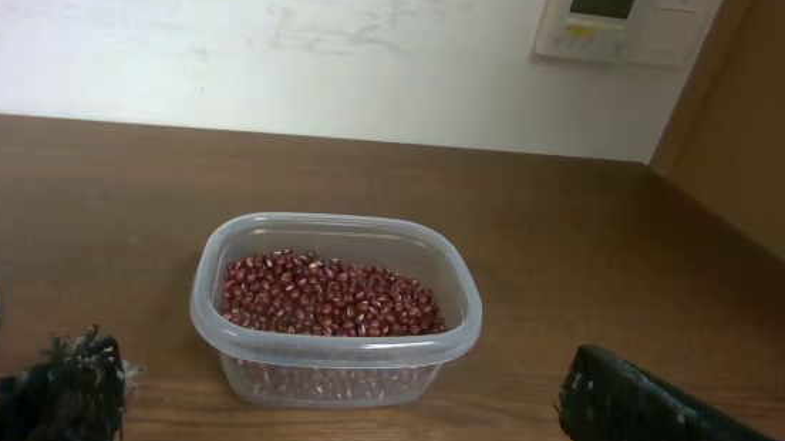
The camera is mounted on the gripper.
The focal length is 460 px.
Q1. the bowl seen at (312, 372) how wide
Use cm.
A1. 15.4 centimetres.

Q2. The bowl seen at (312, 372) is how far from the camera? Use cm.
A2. 24.2 centimetres.

